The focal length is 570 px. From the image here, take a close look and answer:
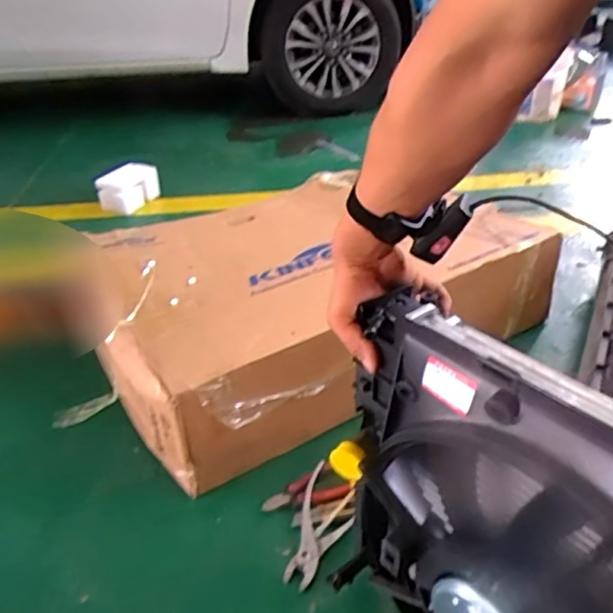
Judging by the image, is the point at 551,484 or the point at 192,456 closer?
the point at 551,484

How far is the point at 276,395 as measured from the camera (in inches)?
35.40

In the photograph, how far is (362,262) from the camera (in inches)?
21.86

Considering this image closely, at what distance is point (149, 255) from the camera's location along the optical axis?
4.037 ft

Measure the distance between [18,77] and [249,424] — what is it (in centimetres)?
226.9

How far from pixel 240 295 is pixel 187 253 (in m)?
0.227

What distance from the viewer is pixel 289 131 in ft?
7.959

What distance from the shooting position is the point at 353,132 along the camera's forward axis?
2.522 m

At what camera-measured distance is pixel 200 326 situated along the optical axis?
3.332ft

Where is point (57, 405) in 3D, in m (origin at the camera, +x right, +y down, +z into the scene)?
(-0.470, 0.187, 1.082)

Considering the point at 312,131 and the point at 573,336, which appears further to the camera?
the point at 312,131

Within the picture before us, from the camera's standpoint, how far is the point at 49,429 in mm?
1034

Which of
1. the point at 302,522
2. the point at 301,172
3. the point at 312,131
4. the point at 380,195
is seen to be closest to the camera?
the point at 380,195

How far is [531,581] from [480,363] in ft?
0.561

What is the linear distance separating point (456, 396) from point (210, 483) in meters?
0.536

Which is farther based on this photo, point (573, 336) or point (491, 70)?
point (573, 336)

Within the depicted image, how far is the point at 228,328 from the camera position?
0.993 m

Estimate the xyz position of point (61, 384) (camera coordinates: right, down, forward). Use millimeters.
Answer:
(-477, 152, 1119)

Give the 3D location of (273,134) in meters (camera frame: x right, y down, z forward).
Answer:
(-0.136, -0.707, 2.366)

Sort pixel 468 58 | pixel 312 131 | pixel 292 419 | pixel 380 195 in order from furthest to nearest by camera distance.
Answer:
pixel 312 131
pixel 292 419
pixel 380 195
pixel 468 58

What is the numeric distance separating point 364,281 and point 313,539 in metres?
0.447

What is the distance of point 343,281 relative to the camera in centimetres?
55.1

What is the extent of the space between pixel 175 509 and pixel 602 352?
2.451 feet
